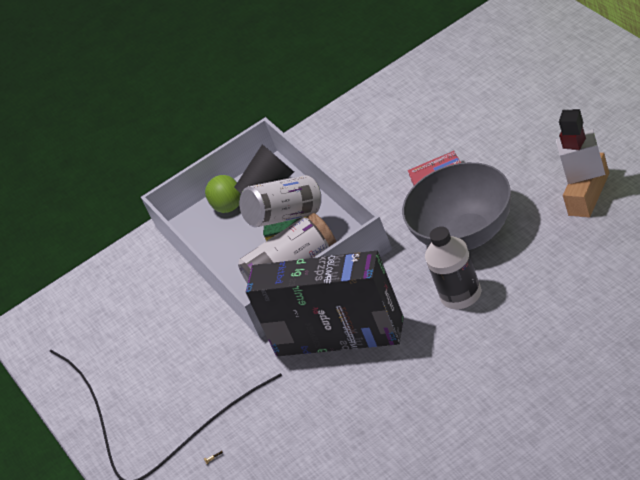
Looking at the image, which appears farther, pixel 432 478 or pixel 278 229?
pixel 278 229

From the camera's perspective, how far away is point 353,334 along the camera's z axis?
8.658 feet

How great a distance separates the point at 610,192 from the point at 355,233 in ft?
1.337

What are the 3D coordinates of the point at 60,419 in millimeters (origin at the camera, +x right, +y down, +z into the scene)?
(-411, 284, 2749)

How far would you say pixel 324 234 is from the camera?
2774 mm

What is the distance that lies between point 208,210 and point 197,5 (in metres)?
1.942

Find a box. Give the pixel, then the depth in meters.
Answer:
(325,303), 2.599 meters

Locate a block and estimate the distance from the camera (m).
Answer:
(582, 160), 2.681 m

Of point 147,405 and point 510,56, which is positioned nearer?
point 147,405

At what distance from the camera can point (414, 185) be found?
2.789 meters

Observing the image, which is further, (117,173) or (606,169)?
(117,173)

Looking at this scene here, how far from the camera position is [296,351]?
105.76 inches

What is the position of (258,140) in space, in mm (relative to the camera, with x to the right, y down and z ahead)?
(-108, -174, 3037)

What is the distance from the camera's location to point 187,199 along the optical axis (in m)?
3.019

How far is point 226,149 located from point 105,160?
1.497m

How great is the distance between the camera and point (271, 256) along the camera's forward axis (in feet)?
9.035

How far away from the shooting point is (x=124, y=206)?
429.4 cm

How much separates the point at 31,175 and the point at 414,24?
1066mm

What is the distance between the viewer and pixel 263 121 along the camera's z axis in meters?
3.023
